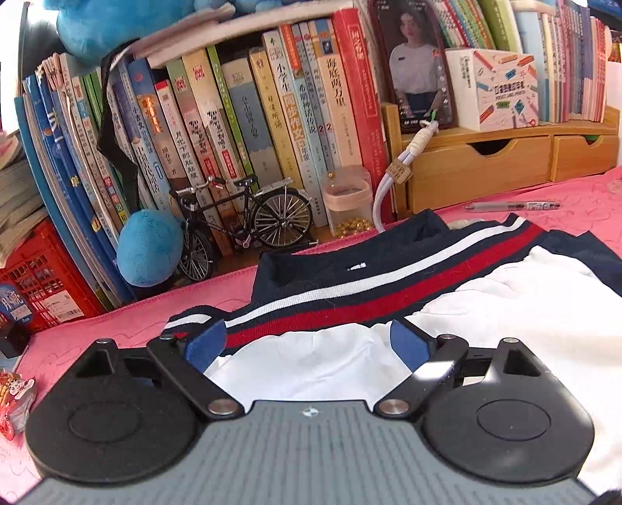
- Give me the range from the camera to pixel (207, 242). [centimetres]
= 29.3
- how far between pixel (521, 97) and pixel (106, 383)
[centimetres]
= 40.9
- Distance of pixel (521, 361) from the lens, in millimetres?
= 71
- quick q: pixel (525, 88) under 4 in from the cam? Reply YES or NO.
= NO
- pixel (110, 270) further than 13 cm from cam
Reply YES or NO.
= YES
